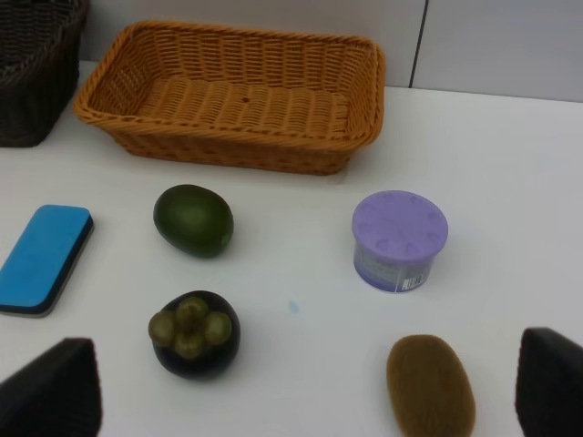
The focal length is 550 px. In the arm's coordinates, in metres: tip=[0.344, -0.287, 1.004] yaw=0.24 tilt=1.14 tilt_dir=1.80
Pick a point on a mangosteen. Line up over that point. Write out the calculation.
Mangosteen: at (192, 334)
Going straight down, the gripper lands: below the image
Gap right in the image ≈ -0.059 m
Gap up in the image ≈ 0.140 m
Image right, in the arm's axes = (cos(yaw), sin(yaw)) = (cos(0.24), sin(0.24)) = (0.971, 0.238)
Image up, in the arm's axes = (-sin(yaw), cos(yaw)) = (-0.238, 0.971)
Move = gap right × image right + gap up × image up = -0.059 × (0.971, 0.238) + 0.140 × (-0.238, 0.971) = (-0.091, 0.122) m
Target = tip + move = (0.344, -0.287) + (-0.091, 0.122) = (0.253, -0.165) m
Length of the move = √((-0.091)² + 0.122²) = 0.152 m
Lined up before moving (within 0.02 m)? 0.152 ≥ 0.02, so no
